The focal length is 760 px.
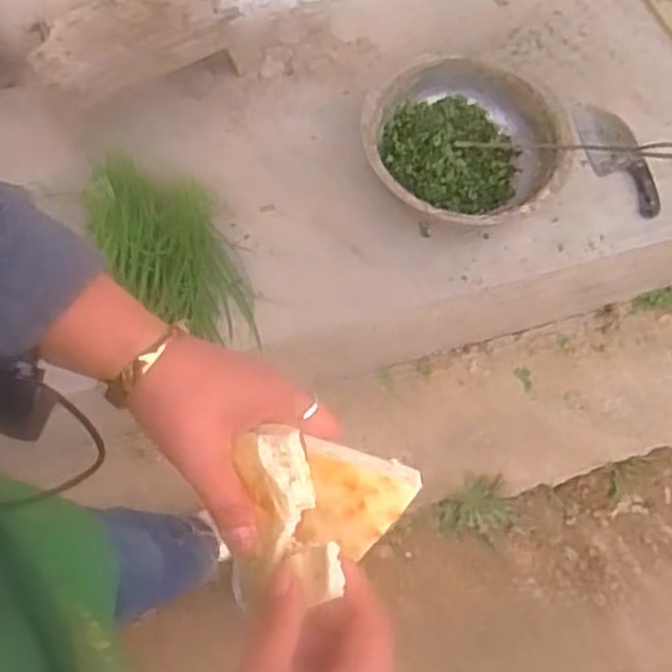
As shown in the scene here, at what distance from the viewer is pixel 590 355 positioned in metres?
1.480

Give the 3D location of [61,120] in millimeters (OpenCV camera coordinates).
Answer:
(-466, -365, 1262)

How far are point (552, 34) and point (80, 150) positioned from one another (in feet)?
2.980

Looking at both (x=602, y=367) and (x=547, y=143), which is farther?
(x=602, y=367)

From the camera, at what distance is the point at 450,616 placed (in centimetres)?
130.3

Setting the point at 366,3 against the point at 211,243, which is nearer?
the point at 211,243

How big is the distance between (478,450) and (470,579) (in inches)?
8.82

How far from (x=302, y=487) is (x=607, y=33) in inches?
54.00

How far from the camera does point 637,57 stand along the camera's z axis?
4.690 ft

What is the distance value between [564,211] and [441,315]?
0.913 feet

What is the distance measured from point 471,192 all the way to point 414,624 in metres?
0.725

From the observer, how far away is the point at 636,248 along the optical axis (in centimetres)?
126.3

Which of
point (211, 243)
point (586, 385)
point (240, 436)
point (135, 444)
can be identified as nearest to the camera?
point (240, 436)

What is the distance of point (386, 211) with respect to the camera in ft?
4.109

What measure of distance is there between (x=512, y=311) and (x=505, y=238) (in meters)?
0.165

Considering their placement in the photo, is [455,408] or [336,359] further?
[455,408]

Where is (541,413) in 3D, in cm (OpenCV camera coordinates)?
(38.6, 14.5, 144.0)

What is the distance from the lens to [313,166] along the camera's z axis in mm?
1300

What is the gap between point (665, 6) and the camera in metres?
1.481

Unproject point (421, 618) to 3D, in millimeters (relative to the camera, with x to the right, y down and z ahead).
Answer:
(143, 473, 1296)

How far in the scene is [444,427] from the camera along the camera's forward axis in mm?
1415

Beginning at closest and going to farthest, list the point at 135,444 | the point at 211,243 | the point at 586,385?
the point at 211,243 < the point at 135,444 < the point at 586,385

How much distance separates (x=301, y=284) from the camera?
1.200 metres
